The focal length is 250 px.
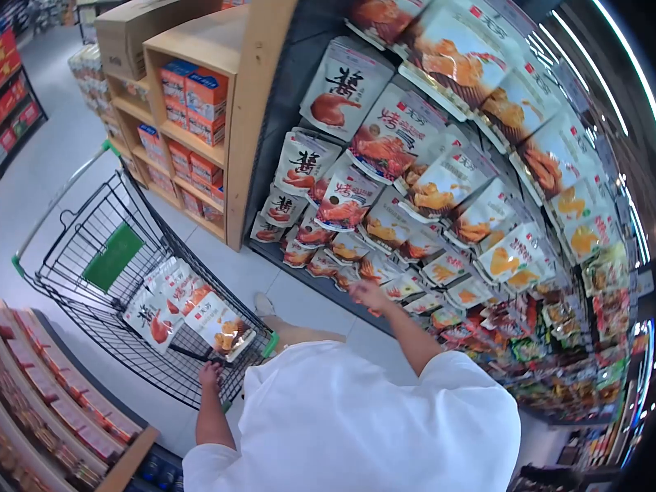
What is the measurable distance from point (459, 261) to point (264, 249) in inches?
40.56

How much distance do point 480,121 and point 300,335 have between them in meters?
0.774

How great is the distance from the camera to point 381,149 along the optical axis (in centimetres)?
60.0

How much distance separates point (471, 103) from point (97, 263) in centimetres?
112.2

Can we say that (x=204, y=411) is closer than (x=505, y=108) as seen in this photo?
No

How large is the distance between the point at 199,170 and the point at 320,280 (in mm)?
906

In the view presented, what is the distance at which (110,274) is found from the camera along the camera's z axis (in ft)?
2.158

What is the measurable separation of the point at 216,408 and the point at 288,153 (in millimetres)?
775

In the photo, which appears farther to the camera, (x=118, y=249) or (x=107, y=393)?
(x=107, y=393)

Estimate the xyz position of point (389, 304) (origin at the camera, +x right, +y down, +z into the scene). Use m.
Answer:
(0.160, 0.150, 0.628)

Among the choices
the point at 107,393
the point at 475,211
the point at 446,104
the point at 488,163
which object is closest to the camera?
the point at 446,104

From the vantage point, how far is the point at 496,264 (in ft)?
2.261

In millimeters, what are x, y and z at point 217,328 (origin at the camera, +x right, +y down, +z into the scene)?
(-404, 306, 836)

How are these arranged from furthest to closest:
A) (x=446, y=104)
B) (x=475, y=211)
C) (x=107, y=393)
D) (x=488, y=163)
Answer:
1. (x=107, y=393)
2. (x=475, y=211)
3. (x=488, y=163)
4. (x=446, y=104)

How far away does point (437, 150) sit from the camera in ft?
1.849

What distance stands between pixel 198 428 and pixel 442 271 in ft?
3.237

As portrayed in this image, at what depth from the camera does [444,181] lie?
58.2 cm

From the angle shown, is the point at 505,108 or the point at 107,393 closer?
the point at 505,108

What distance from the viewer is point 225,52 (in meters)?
0.445

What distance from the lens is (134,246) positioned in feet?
2.418

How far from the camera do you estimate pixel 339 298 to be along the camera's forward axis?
5.036ft

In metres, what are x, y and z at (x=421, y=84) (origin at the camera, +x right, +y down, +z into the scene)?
(0.181, -0.298, 0.376)

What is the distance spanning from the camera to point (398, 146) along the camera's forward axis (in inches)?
23.10
